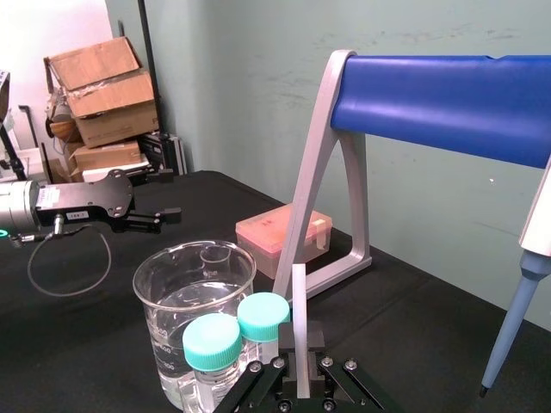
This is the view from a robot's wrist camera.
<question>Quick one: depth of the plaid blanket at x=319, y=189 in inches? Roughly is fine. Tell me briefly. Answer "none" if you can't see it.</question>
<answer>none</answer>
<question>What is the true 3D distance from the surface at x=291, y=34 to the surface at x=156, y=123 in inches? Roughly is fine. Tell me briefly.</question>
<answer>distance from the surface at x=291, y=34 to the surface at x=156, y=123 is roughly 45 inches</answer>
